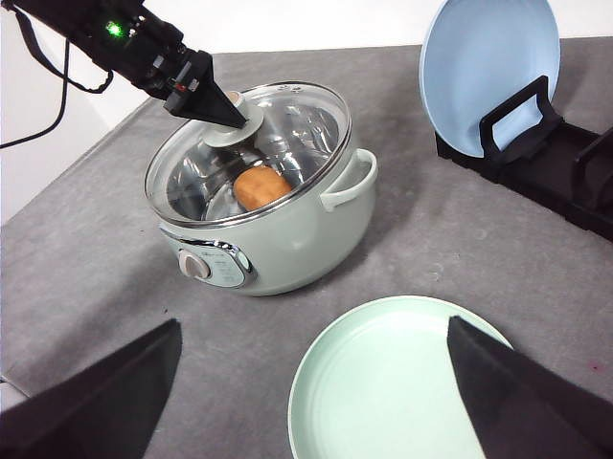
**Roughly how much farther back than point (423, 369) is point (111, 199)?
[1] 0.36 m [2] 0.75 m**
1

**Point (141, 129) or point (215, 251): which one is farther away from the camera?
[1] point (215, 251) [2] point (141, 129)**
2

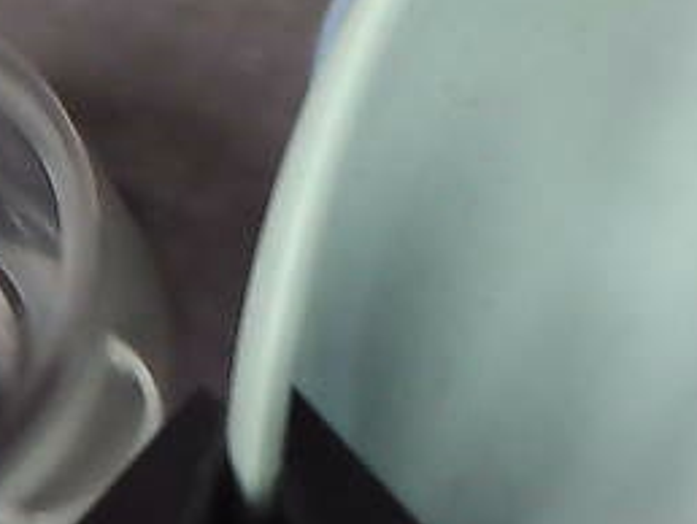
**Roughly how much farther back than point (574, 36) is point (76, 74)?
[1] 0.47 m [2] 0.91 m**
1

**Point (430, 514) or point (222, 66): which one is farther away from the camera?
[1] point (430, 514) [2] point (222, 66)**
2

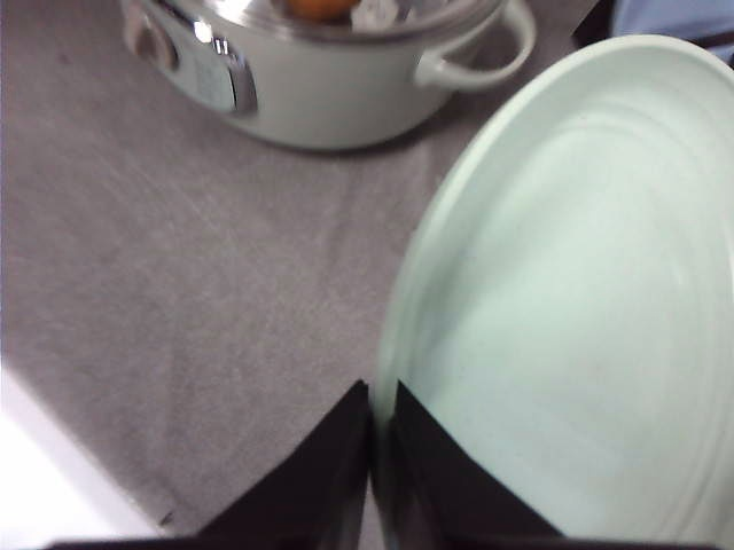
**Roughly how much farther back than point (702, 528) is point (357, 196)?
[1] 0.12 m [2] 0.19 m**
2

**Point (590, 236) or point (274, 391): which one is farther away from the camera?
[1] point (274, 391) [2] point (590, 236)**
1

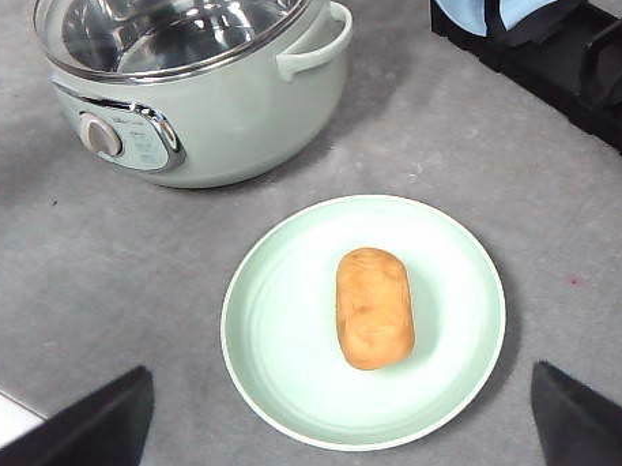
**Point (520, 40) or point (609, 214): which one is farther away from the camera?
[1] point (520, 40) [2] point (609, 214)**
1

